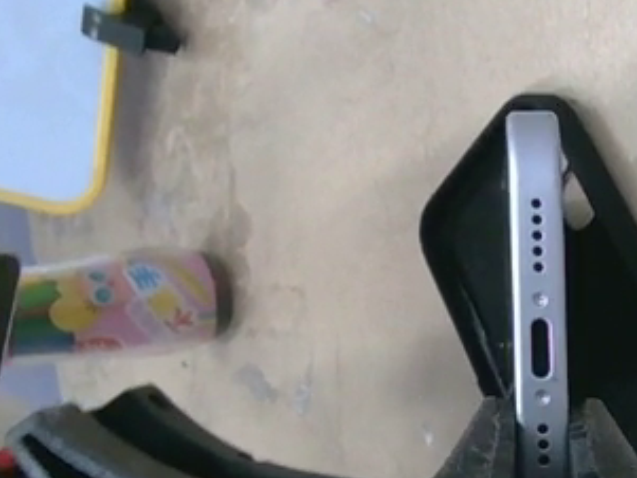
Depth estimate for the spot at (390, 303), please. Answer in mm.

Around 337 mm.

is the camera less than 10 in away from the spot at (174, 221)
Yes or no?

No

